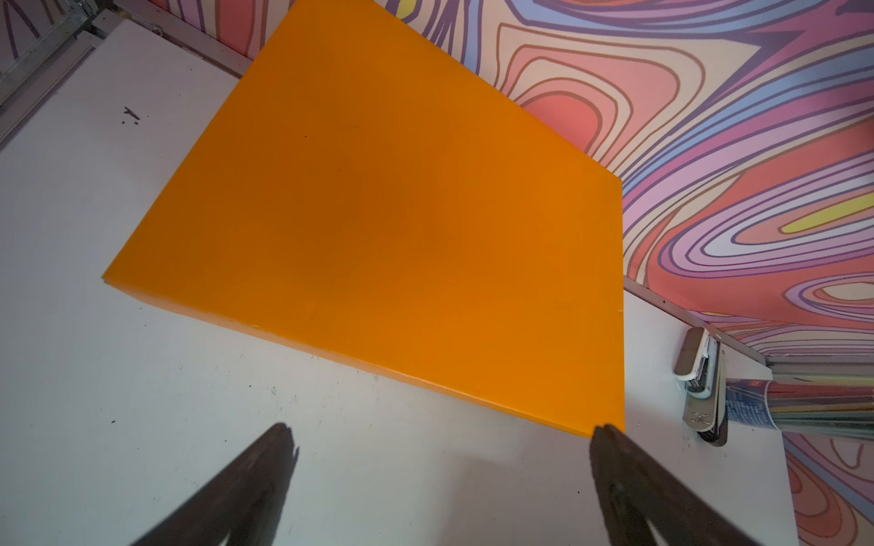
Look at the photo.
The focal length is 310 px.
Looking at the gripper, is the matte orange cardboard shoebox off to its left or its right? left
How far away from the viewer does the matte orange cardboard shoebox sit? ~0.202 m
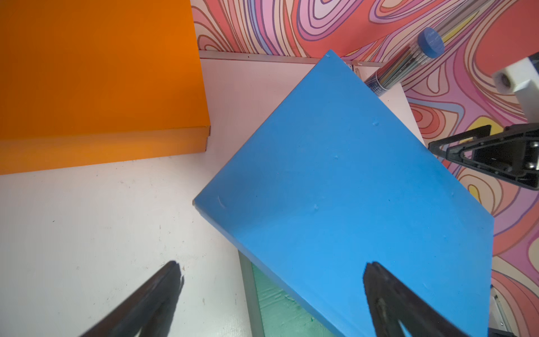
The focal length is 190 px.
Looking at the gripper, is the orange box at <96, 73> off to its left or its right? left
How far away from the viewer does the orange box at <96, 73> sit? ~0.248 m
